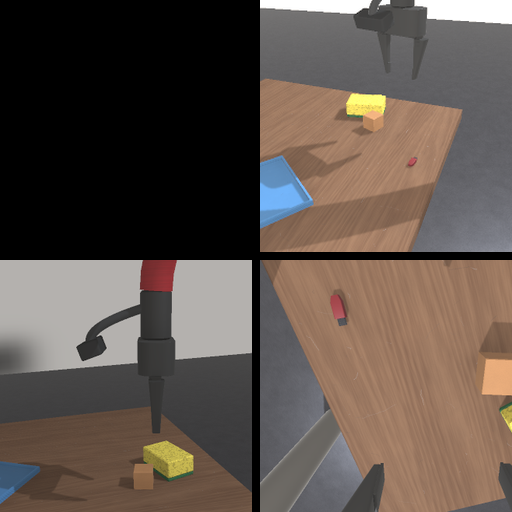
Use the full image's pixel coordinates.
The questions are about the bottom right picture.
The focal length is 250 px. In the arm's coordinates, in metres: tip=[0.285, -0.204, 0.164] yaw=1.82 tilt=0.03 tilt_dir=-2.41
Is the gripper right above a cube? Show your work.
Cube: at (499, 373)
Spot straight below the gripper: (434, 389)
Gap right in the image ~ 0.059 m
Gap up in the image ~ 0.027 m
Image right, in the arm's axes = (cos(yaw), sin(yaw)) = (cos(1.82), sin(1.82)) = (-0.247, 0.969)
Image up, in the arm's axes = (-sin(yaw), cos(yaw)) = (-0.969, -0.247)
Move = gap right * image right + gap up * image up = 0.059 * (-0.247, 0.969) + 0.027 * (-0.969, -0.247) = (-0.041, 0.051) m
Target = tip + move = (0.285, -0.204) + (-0.041, 0.051) = (0.244, -0.153) m
Distance to move = sqrt((-0.041)**2 + 0.051**2) = 0.065 m
Lined up (within 0.02 m)? 0.065 >= 0.02, so no
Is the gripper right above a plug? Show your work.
Plug: at (338, 309)
Spot straight below the gripper: (434, 389)
Gap right in the image ~ -0.090 m
Gap up in the image ~ 0.083 m
Image right, in the arm's axes = (cos(yaw), sin(yaw)) = (cos(1.82), sin(1.82)) = (-0.247, 0.969)
Image up, in the arm's axes = (-sin(yaw), cos(yaw)) = (-0.969, -0.247)
Move = gap right * image right + gap up * image up = -0.090 * (-0.247, 0.969) + 0.083 * (-0.969, -0.247) = (-0.058, -0.108) m
Target = tip + move = (0.285, -0.204) + (-0.058, -0.108) = (0.227, -0.312) m
Distance to move = sqrt((-0.058)**2 + (-0.108)**2) = 0.123 m
Lined up (within 0.02 m)? 0.123 >= 0.02, so no
